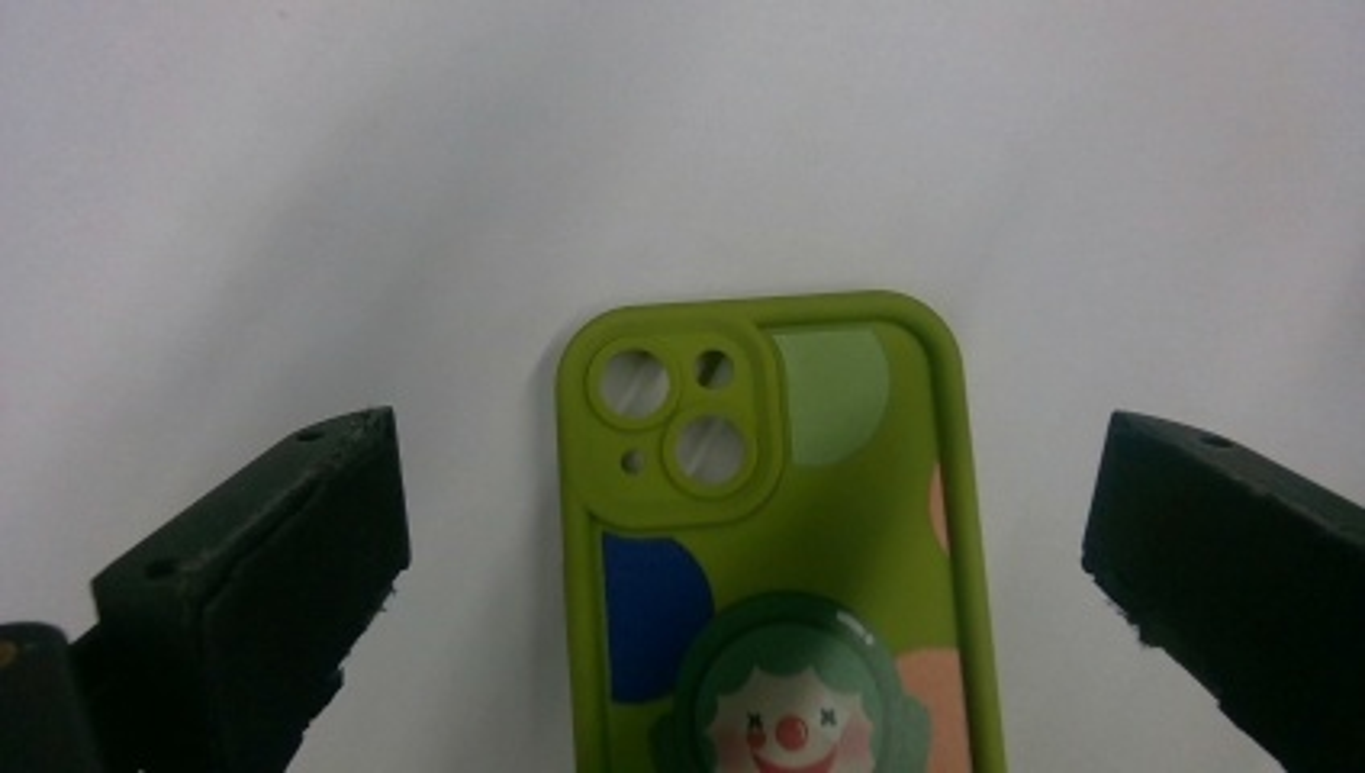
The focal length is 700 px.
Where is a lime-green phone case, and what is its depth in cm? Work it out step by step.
Pixel: (774, 571)
Edge pixels: (564, 552), (975, 529)
Span in the image = √((975 − 564)² + (552 − 529)²) = 412 px
Physical span ≈ 7.5 cm
Distance = focal length × physical span / span in the image = 700 × 7.5 / 412 = 12.7 cm
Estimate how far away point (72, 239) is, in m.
0.143
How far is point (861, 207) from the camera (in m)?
0.144
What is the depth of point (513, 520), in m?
0.137
